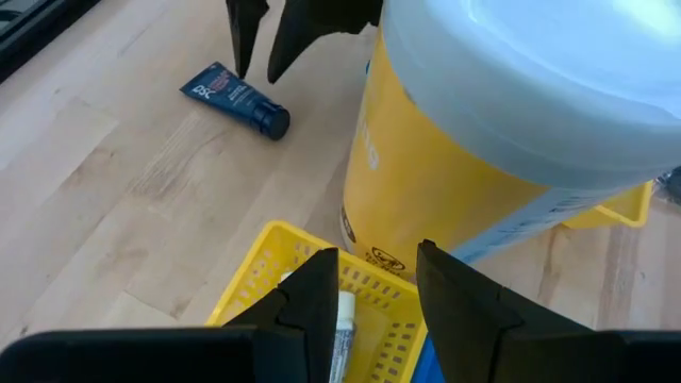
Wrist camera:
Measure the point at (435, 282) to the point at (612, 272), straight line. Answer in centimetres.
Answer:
27.5 centimetres
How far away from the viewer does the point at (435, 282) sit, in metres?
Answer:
0.088 metres
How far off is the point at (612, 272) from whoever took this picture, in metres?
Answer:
0.277 metres
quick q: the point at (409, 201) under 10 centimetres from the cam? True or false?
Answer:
false
